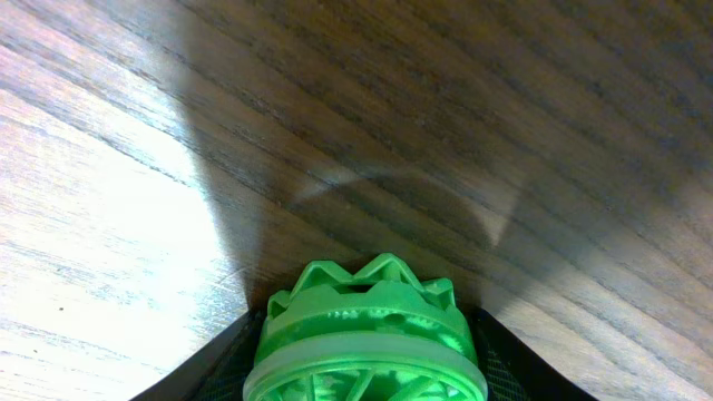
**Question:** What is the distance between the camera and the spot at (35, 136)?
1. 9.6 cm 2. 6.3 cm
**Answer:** 2

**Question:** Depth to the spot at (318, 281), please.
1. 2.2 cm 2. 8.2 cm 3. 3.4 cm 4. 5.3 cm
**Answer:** 2

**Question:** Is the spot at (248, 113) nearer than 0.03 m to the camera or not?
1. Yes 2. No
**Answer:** 2

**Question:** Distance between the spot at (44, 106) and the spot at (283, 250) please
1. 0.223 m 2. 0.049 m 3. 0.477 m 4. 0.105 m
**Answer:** 2

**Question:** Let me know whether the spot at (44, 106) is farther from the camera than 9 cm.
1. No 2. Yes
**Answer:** 1

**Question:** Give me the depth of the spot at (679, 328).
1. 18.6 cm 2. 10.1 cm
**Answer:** 2

